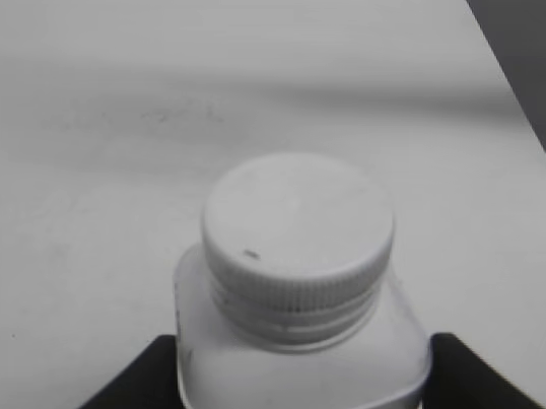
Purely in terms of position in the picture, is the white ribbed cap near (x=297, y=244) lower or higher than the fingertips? Higher
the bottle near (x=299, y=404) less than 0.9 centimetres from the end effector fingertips No
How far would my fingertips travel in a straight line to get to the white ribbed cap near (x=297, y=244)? ~1.6 inches
